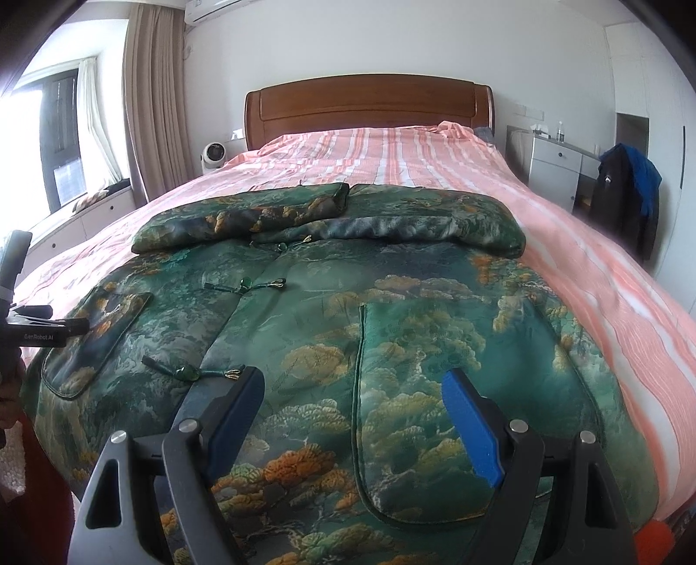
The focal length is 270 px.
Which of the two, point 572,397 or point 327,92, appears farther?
point 327,92

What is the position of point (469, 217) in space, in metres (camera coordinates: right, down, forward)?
(0.131, -0.091, 0.270)

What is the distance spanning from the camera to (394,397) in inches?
5.11

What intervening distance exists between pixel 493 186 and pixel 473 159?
2.589 feet

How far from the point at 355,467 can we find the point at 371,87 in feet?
6.89

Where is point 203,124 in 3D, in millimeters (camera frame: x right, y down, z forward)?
(-1383, -1637, 1862)

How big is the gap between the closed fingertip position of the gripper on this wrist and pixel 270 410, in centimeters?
4.9

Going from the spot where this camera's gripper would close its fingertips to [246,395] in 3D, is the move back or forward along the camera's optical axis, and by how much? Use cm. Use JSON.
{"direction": "back", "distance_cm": 3.9}

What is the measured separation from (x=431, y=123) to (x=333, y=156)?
882 millimetres

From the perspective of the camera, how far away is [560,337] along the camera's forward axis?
14.7cm

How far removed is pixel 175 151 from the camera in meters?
1.84

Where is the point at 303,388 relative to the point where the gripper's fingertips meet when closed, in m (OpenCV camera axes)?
(-0.027, 0.012, 0.012)

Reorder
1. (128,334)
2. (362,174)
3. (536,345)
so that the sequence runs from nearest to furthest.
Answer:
(536,345)
(128,334)
(362,174)

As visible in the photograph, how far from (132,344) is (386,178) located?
0.71 m

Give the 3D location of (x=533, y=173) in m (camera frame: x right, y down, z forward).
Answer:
(1.189, -0.818, 1.313)

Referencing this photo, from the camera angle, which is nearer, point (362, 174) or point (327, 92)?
point (362, 174)

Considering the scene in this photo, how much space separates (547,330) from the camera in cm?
15.2

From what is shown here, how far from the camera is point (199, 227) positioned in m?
0.32

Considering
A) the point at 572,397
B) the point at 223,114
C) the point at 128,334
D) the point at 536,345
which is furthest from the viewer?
the point at 223,114

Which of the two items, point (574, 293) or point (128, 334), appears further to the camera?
point (574, 293)

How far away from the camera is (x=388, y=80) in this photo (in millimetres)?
1441

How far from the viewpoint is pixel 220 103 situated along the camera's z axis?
173.9cm

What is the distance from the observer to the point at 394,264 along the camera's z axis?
0.24 metres

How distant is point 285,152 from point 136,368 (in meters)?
1.57

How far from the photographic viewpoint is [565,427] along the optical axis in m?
0.10

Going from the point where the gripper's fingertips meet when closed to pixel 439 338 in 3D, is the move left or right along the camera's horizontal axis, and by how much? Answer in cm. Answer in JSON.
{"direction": "right", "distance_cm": 5.3}

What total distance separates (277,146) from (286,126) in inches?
8.62
